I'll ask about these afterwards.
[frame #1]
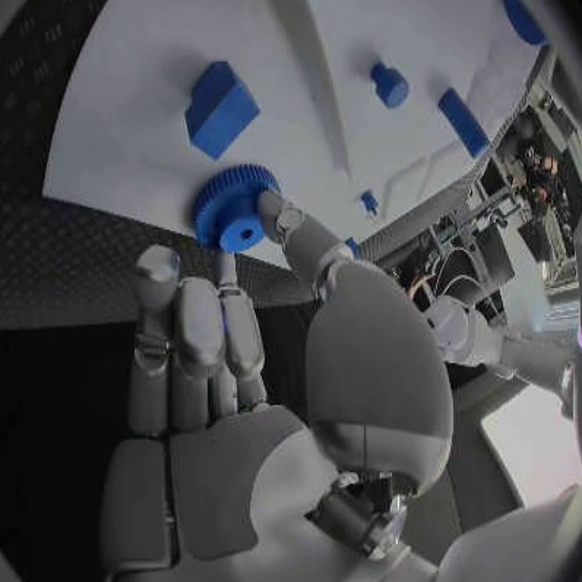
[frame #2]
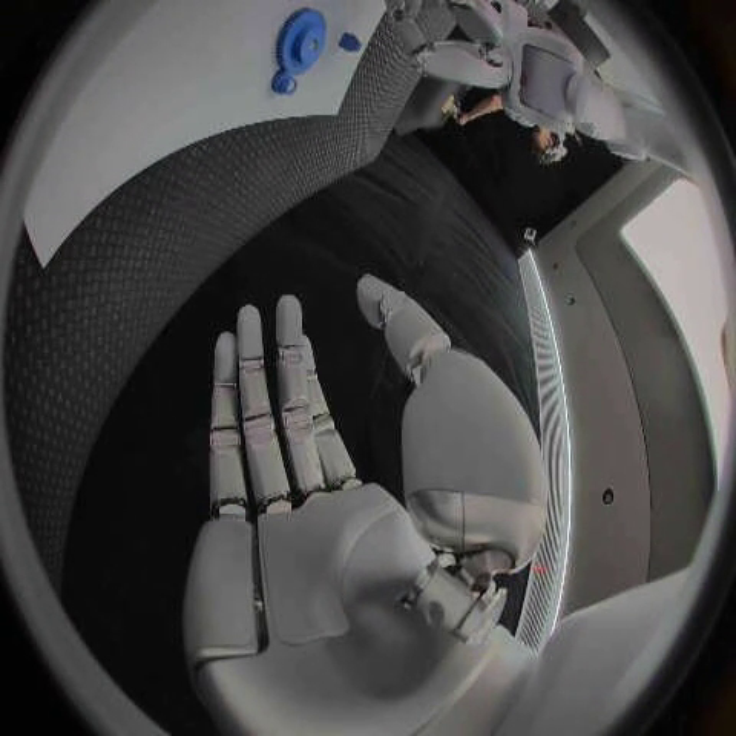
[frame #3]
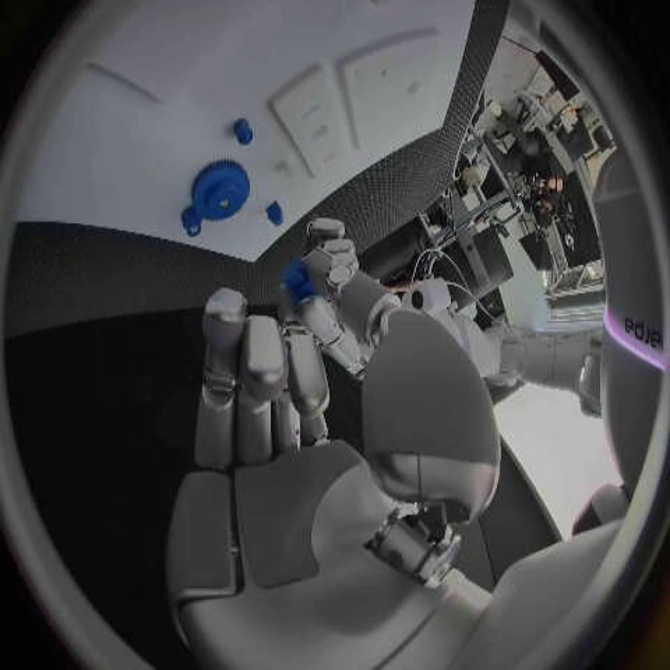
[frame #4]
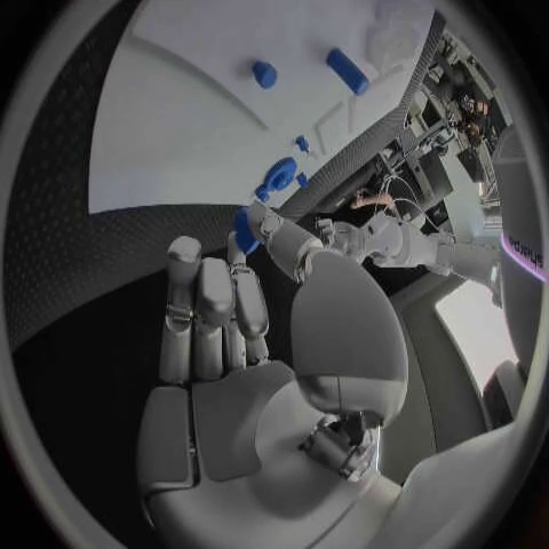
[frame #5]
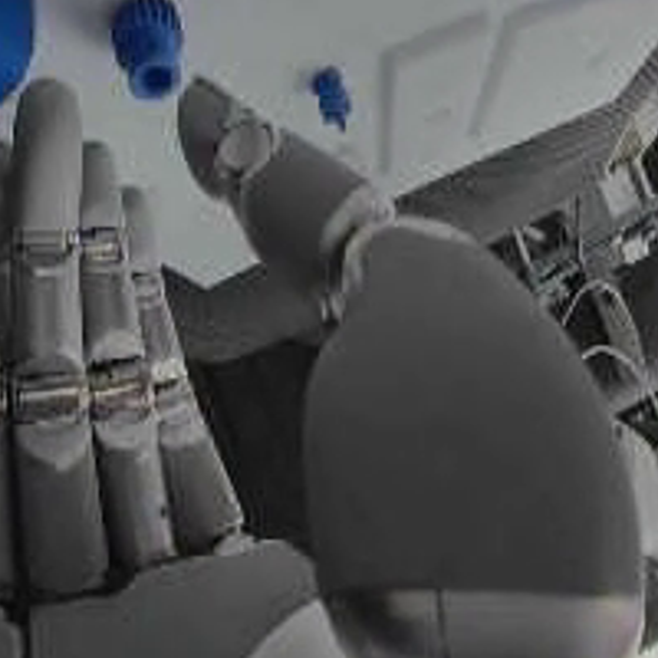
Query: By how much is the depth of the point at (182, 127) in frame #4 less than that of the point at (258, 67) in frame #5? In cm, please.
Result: 7.4 cm
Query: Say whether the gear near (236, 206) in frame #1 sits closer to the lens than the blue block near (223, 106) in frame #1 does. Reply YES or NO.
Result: NO
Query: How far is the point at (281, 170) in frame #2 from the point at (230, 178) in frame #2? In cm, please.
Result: 10.1 cm
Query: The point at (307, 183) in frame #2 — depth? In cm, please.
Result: 33.0 cm
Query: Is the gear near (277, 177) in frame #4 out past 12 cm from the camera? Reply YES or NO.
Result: YES
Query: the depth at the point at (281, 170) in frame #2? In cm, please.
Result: 23.9 cm
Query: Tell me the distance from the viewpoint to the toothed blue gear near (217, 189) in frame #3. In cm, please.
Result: 13.8 cm
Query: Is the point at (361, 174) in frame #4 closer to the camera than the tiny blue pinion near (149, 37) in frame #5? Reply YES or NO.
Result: NO
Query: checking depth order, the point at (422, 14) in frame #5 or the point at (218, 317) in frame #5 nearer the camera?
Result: The point at (422, 14) in frame #5
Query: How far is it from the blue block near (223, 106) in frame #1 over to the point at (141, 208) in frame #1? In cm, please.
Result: 7.6 cm
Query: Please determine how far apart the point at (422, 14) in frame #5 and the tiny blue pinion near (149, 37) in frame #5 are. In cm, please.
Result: 11.5 cm
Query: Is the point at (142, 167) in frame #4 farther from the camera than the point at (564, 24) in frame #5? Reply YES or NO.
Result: NO
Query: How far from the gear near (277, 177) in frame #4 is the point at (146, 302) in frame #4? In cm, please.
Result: 29.5 cm
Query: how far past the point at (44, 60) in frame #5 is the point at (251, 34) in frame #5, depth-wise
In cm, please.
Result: 3.2 cm
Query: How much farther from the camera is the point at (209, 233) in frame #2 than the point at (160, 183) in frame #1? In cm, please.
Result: 10.6 cm
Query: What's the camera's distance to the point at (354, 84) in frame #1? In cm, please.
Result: 7.7 cm
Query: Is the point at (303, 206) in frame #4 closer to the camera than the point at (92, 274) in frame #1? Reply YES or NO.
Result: NO
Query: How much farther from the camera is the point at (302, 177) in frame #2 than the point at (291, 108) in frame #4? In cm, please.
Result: 17.8 cm
